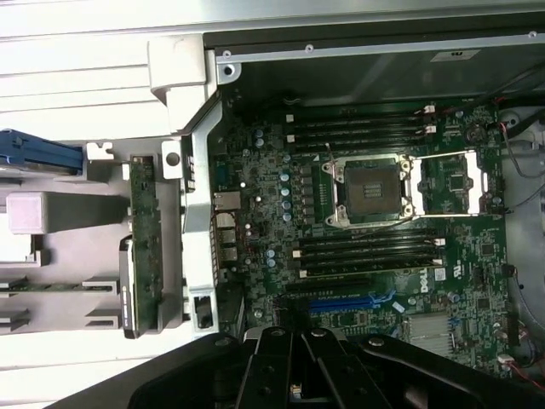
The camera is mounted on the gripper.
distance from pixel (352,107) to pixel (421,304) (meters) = 0.222
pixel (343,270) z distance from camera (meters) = 0.347
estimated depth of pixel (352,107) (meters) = 0.348
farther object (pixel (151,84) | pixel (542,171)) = pixel (542,171)
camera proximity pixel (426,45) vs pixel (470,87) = pixel (426,45)
